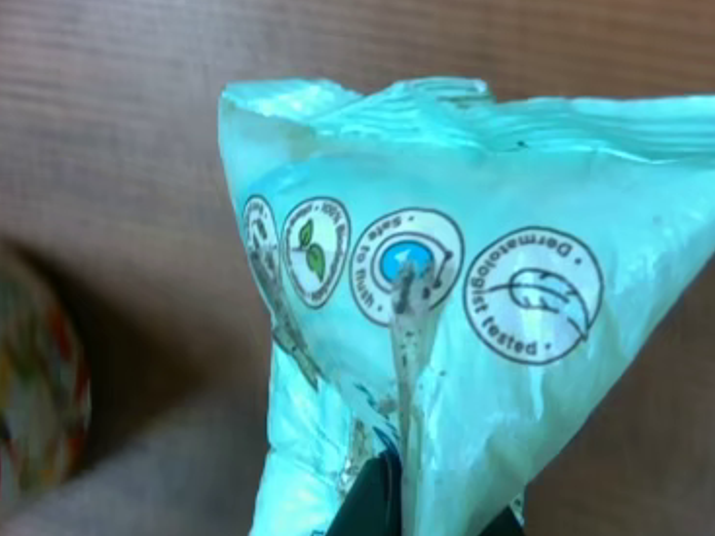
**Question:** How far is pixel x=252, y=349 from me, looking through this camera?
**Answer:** about 13.1 centimetres

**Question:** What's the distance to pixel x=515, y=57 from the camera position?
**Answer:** about 11.1 centimetres

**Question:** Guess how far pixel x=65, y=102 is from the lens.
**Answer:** about 14.0 centimetres

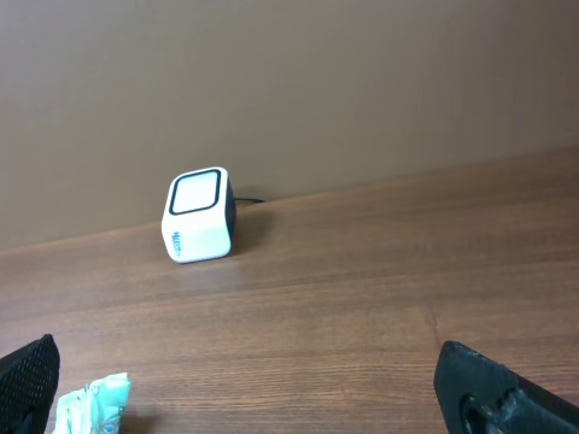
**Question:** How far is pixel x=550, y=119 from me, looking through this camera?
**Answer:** about 56.6 centimetres

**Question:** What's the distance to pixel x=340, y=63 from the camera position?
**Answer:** about 53.8 centimetres

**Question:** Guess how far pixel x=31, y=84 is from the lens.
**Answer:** about 56.1 centimetres

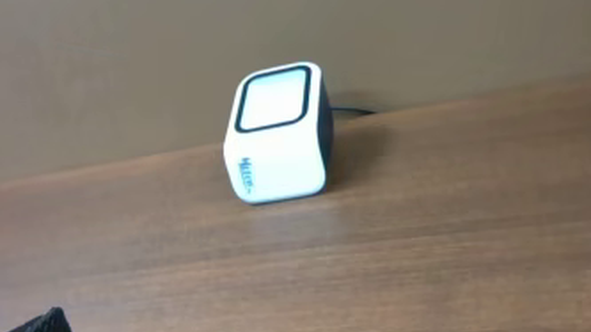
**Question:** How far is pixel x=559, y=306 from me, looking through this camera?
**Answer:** about 32.2 centimetres

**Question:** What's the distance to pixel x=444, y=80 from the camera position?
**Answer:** about 59.7 centimetres

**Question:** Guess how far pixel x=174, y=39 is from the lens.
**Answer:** about 64.3 centimetres

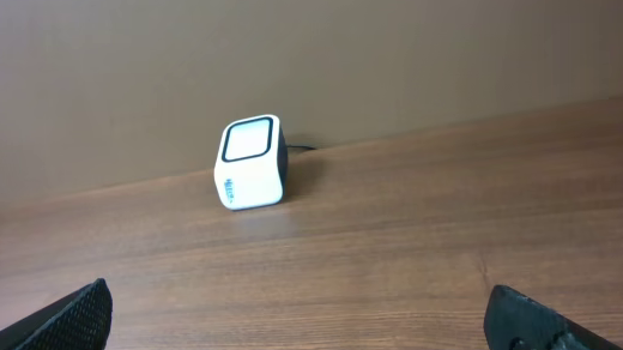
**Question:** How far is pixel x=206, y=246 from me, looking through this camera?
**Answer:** about 47.3 centimetres

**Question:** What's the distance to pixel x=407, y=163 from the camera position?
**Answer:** about 52.8 centimetres

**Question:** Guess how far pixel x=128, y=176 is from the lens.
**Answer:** about 71.5 centimetres

